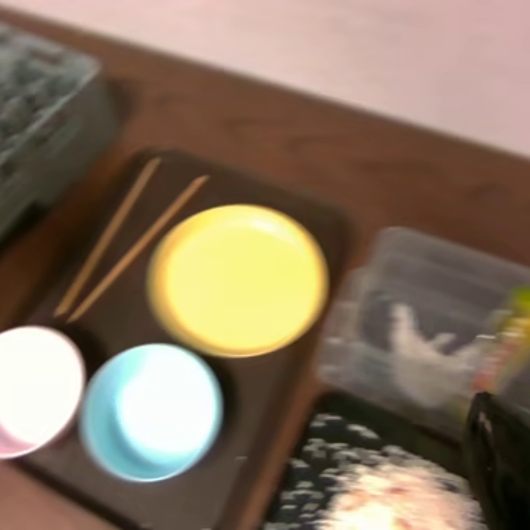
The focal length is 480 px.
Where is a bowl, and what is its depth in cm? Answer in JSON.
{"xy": [153, 405], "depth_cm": 46.8}
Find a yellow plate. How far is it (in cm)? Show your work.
Position in the image: (239, 273)
Edges: (149, 280), (326, 280)
Size in pixels = 326 − 149 = 177 px
Real size ≈ 19.1 cm
Distance = focal length × real size ÷ size in pixels = 480 × 19.1 ÷ 177 = 51.8 cm
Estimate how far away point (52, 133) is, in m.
0.554
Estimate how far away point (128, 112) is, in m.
0.687
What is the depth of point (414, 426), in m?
0.449
